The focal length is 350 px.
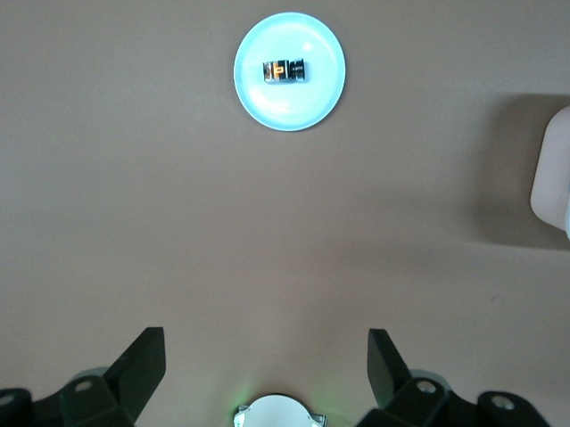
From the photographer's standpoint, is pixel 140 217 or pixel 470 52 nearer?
pixel 470 52

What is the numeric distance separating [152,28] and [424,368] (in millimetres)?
812

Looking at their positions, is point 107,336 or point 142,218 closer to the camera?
point 142,218

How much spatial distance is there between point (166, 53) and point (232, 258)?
38.8 centimetres

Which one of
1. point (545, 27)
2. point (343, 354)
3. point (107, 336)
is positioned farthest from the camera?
point (107, 336)

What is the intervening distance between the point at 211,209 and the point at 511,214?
1.770 ft

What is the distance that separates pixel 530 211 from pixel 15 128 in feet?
3.149

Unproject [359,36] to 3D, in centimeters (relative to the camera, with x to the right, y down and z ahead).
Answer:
(12.2, -29.2, 56.9)

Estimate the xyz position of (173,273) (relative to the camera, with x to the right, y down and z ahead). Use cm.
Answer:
(-22.2, 11.9, 69.0)

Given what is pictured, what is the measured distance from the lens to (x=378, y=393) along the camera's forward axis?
0.438ft

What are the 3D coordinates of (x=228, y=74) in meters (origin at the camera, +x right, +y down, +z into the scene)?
(-0.098, -0.242, 0.603)

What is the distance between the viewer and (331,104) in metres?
0.581

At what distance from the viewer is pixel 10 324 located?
0.755 metres

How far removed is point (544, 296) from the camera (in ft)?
2.041

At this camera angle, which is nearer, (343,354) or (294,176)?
(294,176)

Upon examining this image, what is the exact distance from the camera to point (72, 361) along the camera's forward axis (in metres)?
0.759

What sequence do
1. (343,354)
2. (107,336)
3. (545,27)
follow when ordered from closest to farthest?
(545,27) < (343,354) < (107,336)

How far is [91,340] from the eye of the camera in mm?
742

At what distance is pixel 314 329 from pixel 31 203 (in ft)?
2.029

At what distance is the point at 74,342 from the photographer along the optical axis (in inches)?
29.46

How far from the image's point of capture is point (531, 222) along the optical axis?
1.964 feet

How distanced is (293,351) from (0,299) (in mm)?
640

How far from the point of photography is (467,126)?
0.578m
